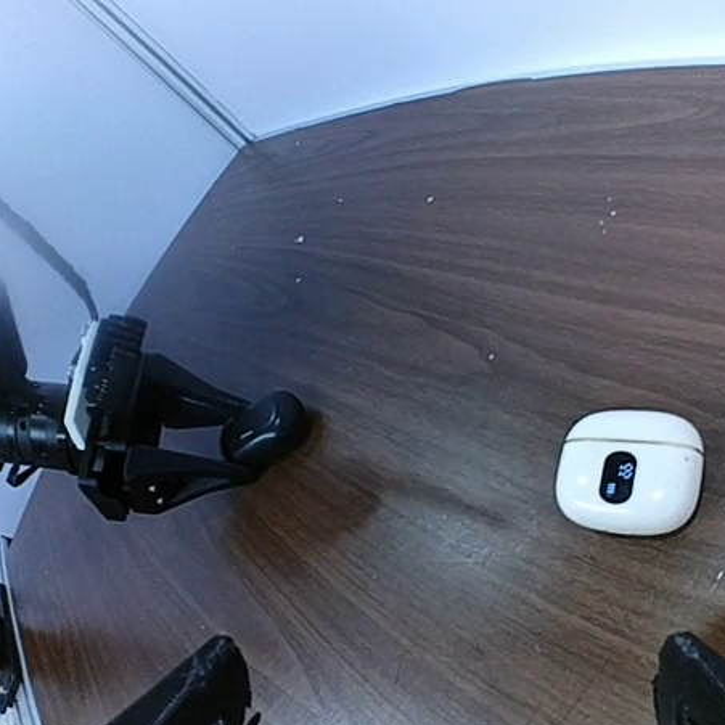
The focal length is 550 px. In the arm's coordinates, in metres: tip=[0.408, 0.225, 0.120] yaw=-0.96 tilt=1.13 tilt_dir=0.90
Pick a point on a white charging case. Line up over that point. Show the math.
White charging case: pixel (630, 473)
Where the gripper would land: (608, 688)
Error right in the image ≈ 0.024 m
Error up in the image ≈ 0.069 m
Image right, in the arm's axes = (cos(yaw), sin(yaw)) = (cos(-0.96), sin(-0.96)) = (0.574, -0.819)
Image up, in the arm's axes = (-sin(yaw), cos(yaw)) = (0.819, 0.574)
Move = error right × image right + error up × image up = 0.024 × (0.574, -0.819) + 0.069 × (0.819, 0.574) = (0.070, 0.020) m
New position = tip + move = (0.408, 0.225) + (0.070, 0.020) = (0.478, 0.245) m
Length of the move = √(0.070² + 0.020²) = 0.073 m
Lined up to begin with (within 0.02 m)? 0.073 ≥ 0.02, so no
